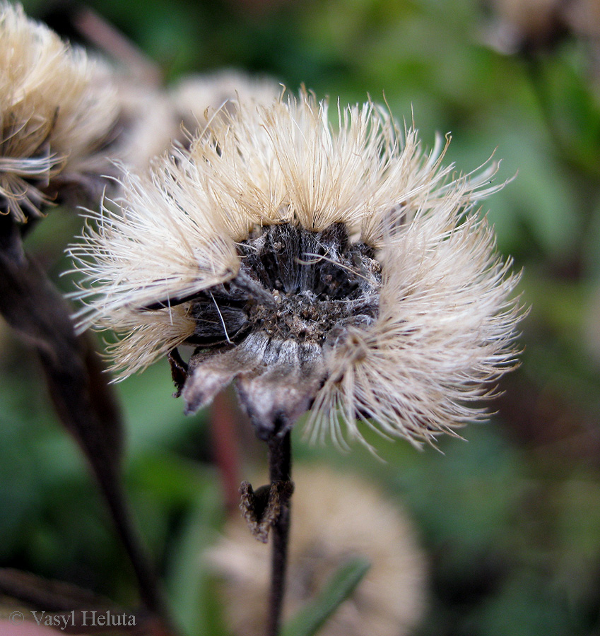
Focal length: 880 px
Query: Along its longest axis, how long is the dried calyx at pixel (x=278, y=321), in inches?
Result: 0.5 in
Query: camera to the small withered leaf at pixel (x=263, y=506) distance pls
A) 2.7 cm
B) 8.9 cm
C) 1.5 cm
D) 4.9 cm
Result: D)
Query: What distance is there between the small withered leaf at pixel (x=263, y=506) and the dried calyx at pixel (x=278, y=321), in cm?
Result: 1.1 cm
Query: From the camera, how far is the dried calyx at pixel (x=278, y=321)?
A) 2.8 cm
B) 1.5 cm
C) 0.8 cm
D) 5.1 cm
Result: D)
